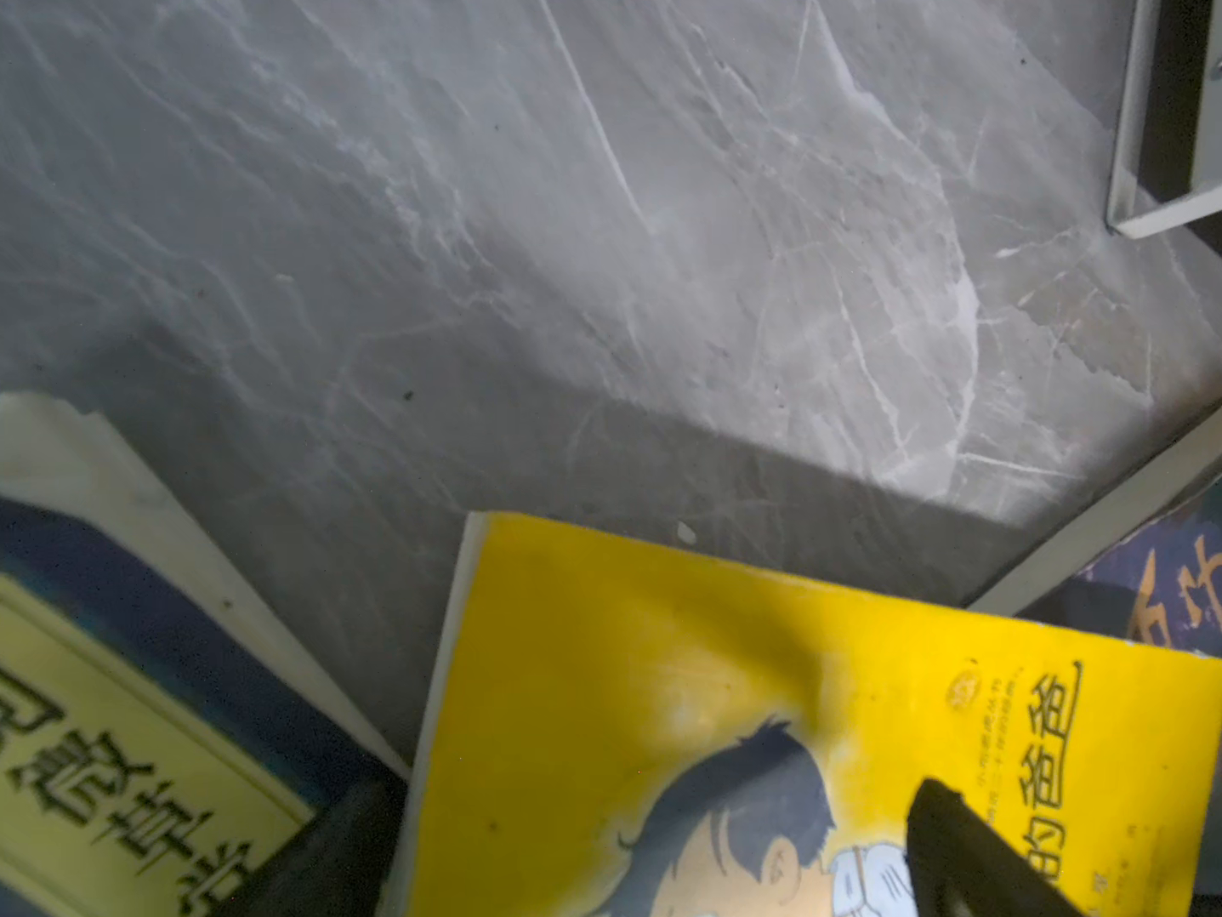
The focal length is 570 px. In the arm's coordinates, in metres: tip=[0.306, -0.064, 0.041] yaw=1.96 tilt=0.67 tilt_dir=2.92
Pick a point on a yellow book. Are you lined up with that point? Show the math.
Yellow book: pixel (693, 721)
Going straight down, the gripper lands at: (646, 818)
Error right in the image ≈ 0.007 m
Error up in the image ≈ 0.015 m
Image right, in the arm's axes = (cos(yaw), sin(yaw)) = (cos(1.96), sin(1.96)) = (-0.379, 0.925)
Image up, in the arm's axes = (-sin(yaw), cos(yaw)) = (-0.925, -0.379)
Move = error right × image right + error up × image up = 0.007 × (-0.379, 0.925) + 0.015 × (-0.925, -0.379) = (-0.017, 0.001) m
Target = tip + move = (0.306, -0.064) + (-0.017, 0.001) = (0.289, -0.063) m
Distance to move = √((-0.017)² + 0.001²) = 0.017 m
Lined up (within 0.02 m)? 0.017 < 0.02, so yes
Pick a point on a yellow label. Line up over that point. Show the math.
Yellow label: pixel (41, 760)
Going straight down, the gripper lands at: (646, 818)
Error right in the image ≈ -0.080 m
Error up in the image ≈ 0.018 m
Image right, in the arm's axes = (cos(yaw), sin(yaw)) = (cos(1.96), sin(1.96)) = (-0.379, 0.925)
Image up, in the arm's axes = (-sin(yaw), cos(yaw)) = (-0.925, -0.379)
Move = error right × image right + error up × image up = -0.080 × (-0.379, 0.925) + 0.018 × (-0.925, -0.379) = (0.014, -0.081) m
Target = tip + move = (0.306, -0.064) + (0.014, -0.081) = (0.320, -0.145) m
Distance to move = √(0.014² + (-0.081)²) = 0.082 m
Lined up before the move (within 0.02 m)? 0.082 ≥ 0.02, so no
